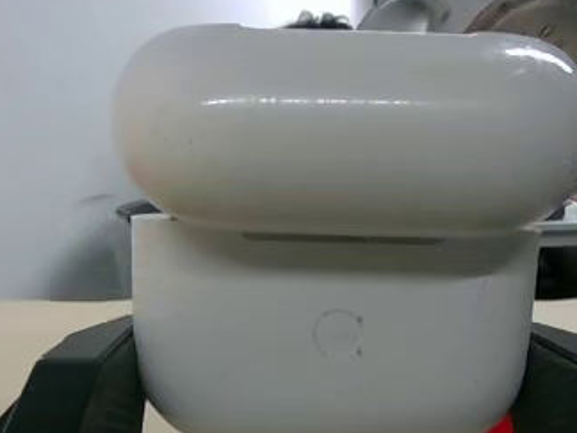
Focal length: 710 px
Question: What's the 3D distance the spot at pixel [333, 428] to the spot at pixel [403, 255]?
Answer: That's roughly 0.023 meters.

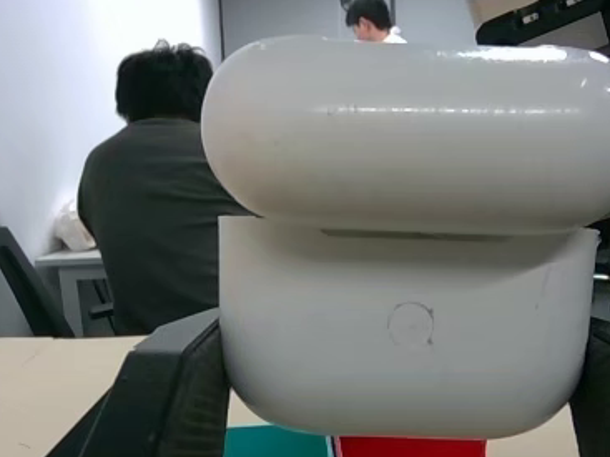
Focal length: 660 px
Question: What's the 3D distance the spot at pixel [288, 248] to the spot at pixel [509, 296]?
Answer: That's roughly 0.029 meters.

